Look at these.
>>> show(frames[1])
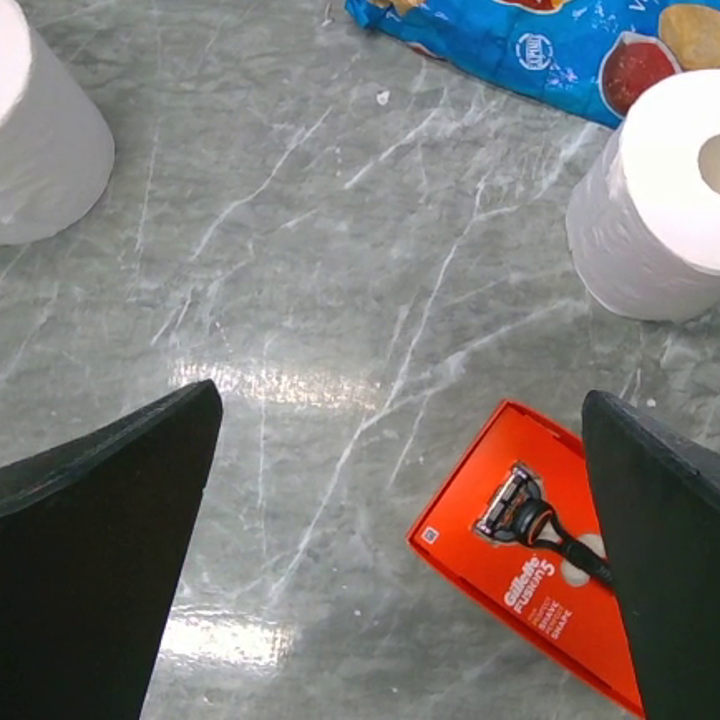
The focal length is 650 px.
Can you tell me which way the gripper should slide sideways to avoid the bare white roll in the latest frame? Right.
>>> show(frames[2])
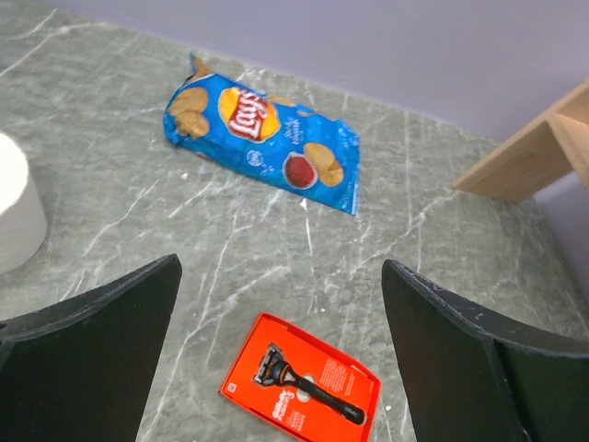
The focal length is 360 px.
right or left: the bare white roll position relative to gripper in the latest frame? Left.
